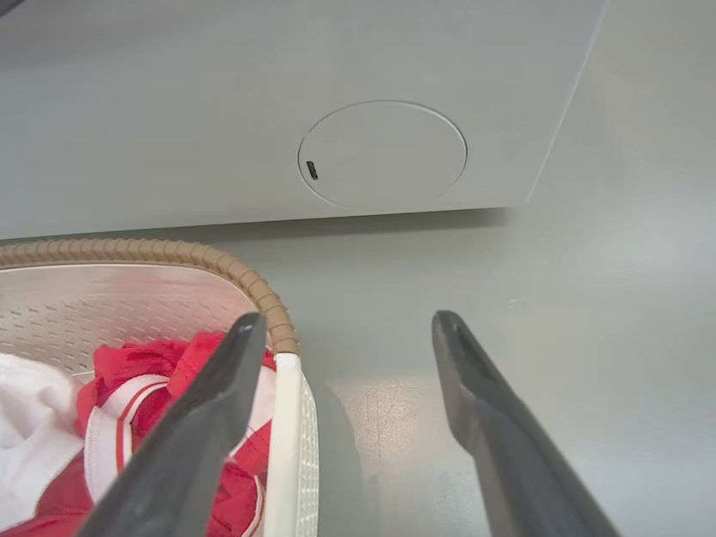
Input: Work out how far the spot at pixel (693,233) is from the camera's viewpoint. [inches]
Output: I'd estimate 13.6 in.
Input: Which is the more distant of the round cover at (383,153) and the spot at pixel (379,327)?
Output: The spot at pixel (379,327) is deeper.
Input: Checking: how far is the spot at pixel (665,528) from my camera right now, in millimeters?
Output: It's 245 mm away.
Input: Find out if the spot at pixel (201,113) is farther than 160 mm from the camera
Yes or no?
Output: Yes.
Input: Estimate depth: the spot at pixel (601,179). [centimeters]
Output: It's roughly 38.4 cm from the lens.
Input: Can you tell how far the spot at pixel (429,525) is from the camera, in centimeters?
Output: Roughly 26.5 cm.
